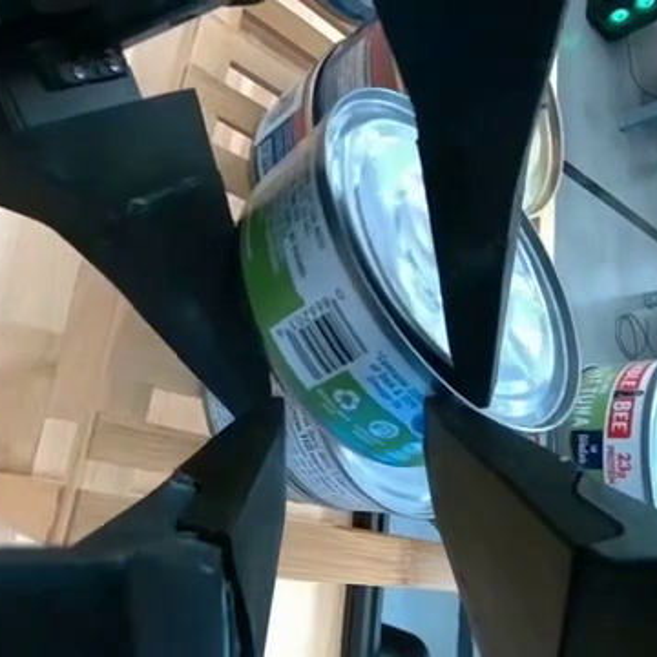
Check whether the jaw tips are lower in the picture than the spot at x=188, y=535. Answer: no
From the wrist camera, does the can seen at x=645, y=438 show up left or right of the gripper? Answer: right
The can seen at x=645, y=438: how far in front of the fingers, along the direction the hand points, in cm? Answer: approx. 7.7 centimetres
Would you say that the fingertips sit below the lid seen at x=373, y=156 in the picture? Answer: yes
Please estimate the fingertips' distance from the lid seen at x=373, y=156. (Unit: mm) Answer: approx. 57 millimetres
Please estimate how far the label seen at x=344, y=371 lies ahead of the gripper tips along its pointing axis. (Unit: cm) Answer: approx. 1.3 centimetres
